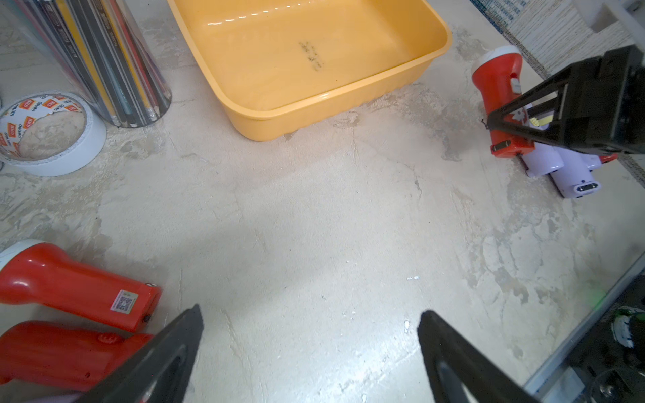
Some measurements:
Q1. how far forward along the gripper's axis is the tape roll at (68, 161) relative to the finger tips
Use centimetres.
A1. 16.6

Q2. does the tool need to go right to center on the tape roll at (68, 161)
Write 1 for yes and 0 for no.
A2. 0

